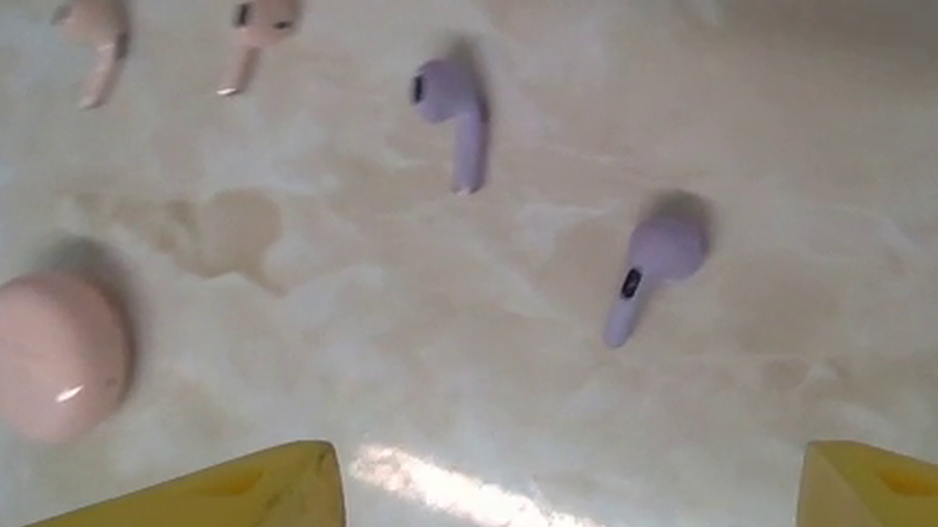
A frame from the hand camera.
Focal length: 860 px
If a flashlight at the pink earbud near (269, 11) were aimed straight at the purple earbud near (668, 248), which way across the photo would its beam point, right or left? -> Right.
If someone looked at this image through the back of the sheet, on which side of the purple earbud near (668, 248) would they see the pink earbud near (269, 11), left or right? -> Right.
